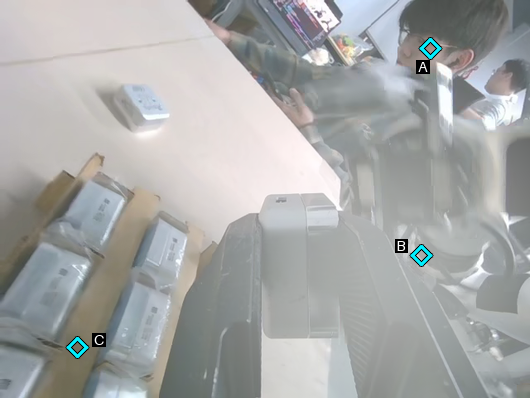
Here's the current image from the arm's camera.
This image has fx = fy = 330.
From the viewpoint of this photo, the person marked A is 76.9 centimetres away.
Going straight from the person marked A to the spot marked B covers 69.7 centimetres.
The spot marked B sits 27.2 centimetres from the camera.
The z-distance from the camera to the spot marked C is 14.5 centimetres.
